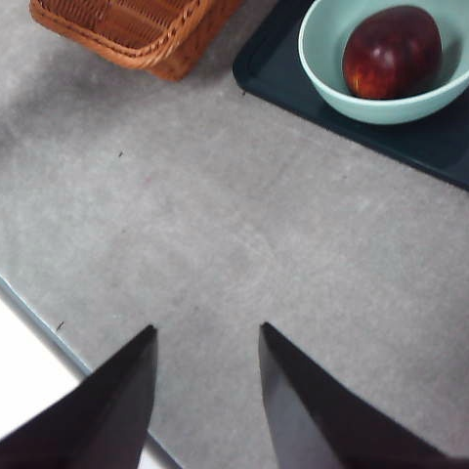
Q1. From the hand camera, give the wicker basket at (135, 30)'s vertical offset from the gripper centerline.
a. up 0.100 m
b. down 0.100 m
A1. a

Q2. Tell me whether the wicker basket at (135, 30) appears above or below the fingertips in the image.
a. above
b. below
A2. a

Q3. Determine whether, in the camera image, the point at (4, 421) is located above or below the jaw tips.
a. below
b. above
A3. a

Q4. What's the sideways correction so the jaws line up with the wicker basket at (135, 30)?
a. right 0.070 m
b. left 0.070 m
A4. b

